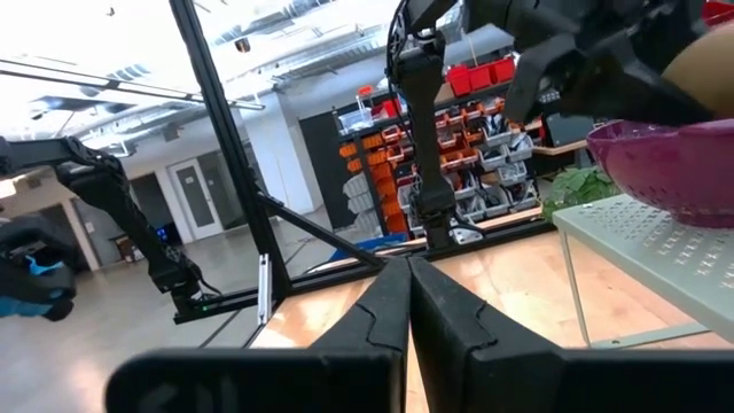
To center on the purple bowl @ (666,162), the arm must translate right.
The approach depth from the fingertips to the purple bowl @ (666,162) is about 11 centimetres.
